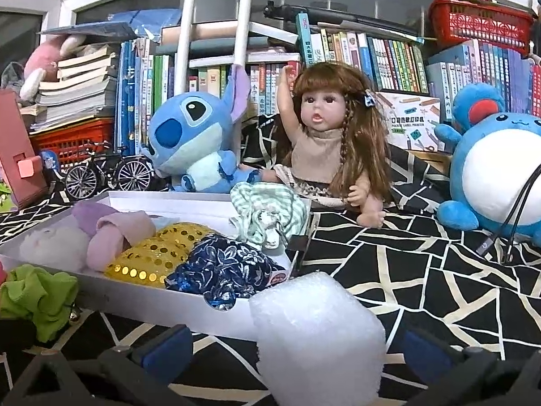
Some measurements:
### Would someone who claims the box @ x=411, y=115 lies right of the image centre be mistaken?
No

### Ignoring the half of the frame that the box @ x=411, y=115 is in, which half remains to look at, right or left?
Left

